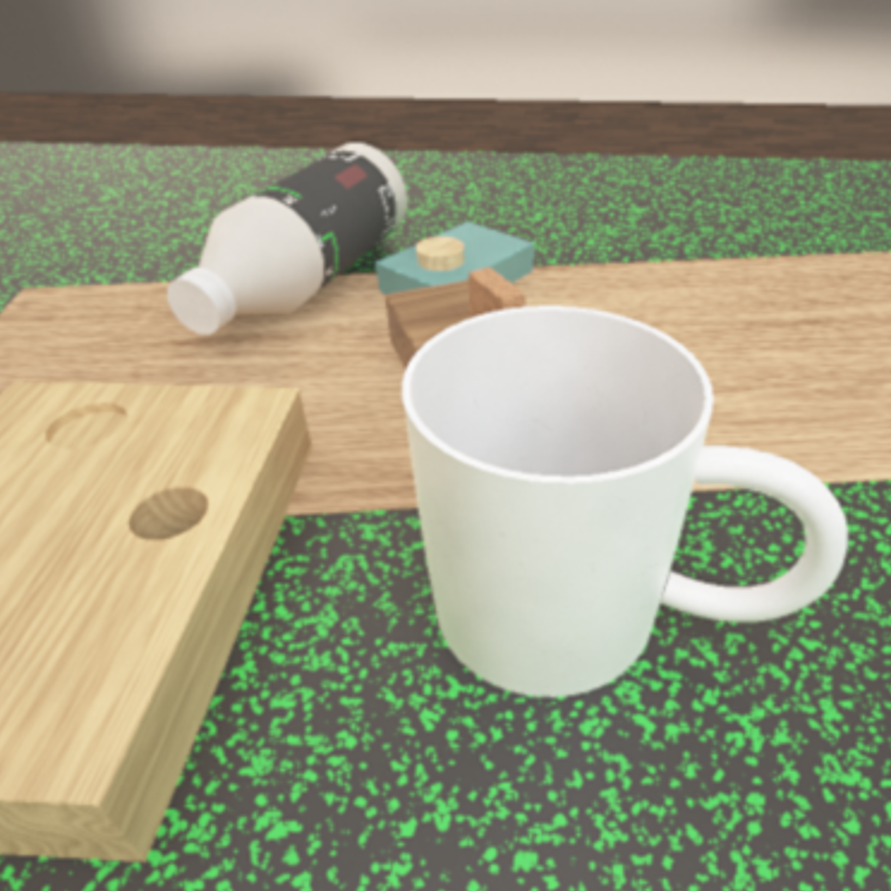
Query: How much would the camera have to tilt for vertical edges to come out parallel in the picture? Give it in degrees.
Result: 39
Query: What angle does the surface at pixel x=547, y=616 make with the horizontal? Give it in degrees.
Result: 88
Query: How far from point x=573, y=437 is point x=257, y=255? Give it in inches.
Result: 8.2
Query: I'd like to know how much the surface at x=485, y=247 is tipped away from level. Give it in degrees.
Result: 0
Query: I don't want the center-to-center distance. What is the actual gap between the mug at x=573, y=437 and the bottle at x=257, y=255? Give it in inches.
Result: 6.9
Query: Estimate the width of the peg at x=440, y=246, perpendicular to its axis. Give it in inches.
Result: 1.1
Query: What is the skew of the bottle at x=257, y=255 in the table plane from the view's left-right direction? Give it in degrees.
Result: 66
